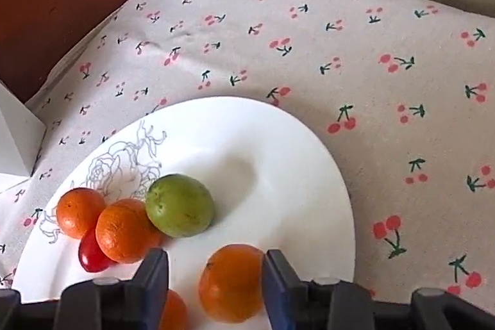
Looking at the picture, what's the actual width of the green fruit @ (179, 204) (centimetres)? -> 3.1cm
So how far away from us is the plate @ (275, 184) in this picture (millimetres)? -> 220mm
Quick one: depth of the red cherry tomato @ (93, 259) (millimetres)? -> 242mm
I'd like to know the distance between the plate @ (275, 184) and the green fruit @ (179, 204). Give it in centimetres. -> 4.5cm
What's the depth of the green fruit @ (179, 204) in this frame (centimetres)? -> 21.5cm
